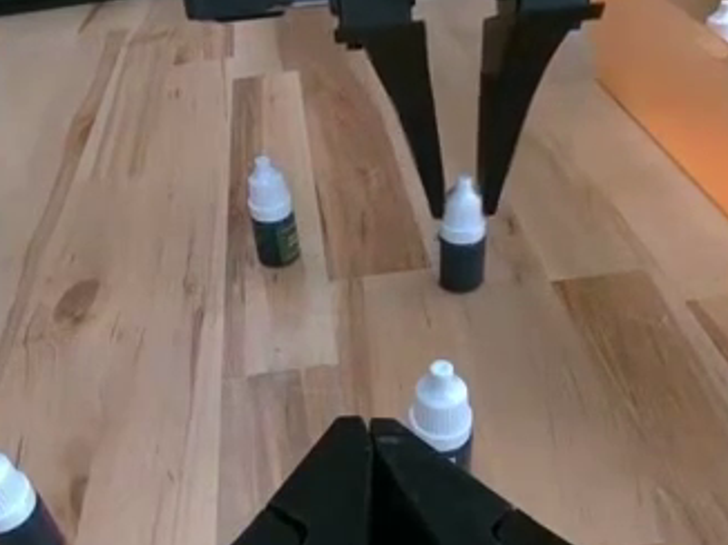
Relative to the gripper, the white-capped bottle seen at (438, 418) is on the right.
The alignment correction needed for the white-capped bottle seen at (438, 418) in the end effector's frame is 28 millimeters right and 38 millimeters down.
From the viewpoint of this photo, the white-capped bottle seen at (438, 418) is 198 millimeters away.
